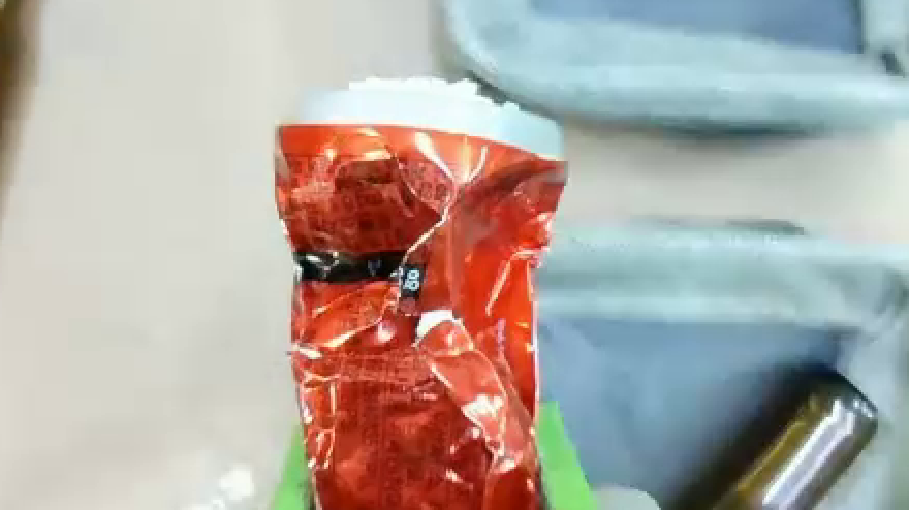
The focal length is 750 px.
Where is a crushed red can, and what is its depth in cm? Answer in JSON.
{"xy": [420, 190], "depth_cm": 10.5}
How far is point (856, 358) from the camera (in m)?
0.315
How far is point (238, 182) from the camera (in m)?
0.326
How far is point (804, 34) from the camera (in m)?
0.299
